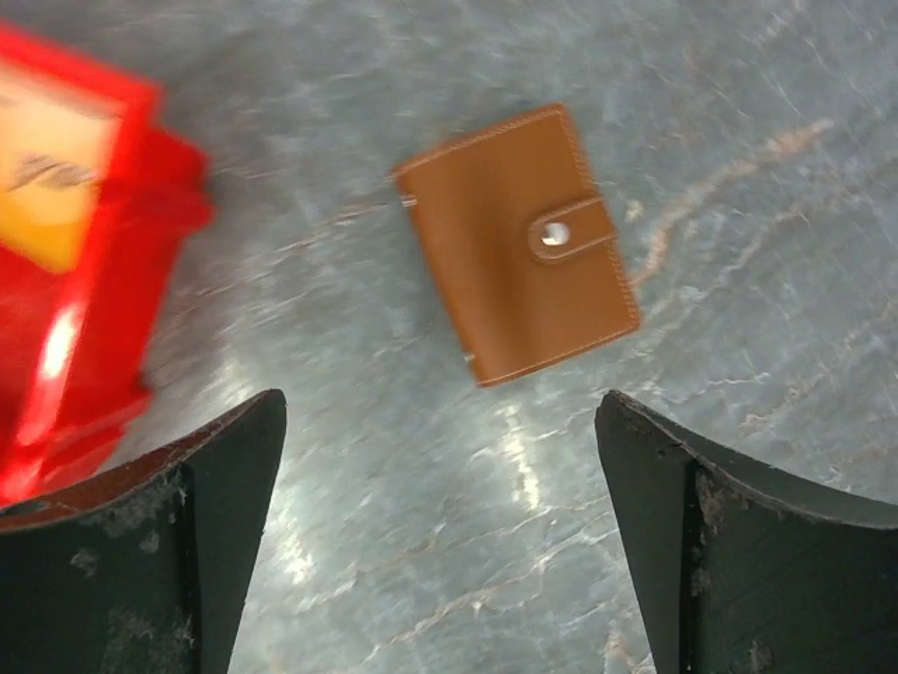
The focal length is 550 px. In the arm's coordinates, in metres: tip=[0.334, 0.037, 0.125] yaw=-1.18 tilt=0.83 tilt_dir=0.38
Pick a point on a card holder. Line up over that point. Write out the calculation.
Card holder: pixel (517, 260)
Spot straight below the gripper: (435, 362)
Gap right in the image ≈ 0.035 m
Gap up in the image ≈ 0.046 m
Image right, in the arm's axes = (cos(yaw), sin(yaw)) = (cos(-1.18), sin(-1.18)) = (0.381, -0.925)
Image up, in the arm's axes = (-sin(yaw), cos(yaw)) = (0.925, 0.381)
Move = gap right × image right + gap up × image up = 0.035 × (0.381, -0.925) + 0.046 × (0.925, 0.381) = (0.056, -0.015) m
Goal = tip + move = (0.334, 0.037) + (0.056, -0.015) = (0.390, 0.022) m
Distance to move = √(0.056² + (-0.015)²) = 0.058 m
Lined up before the move (within 0.02 m)? 0.058 ≥ 0.02, so no
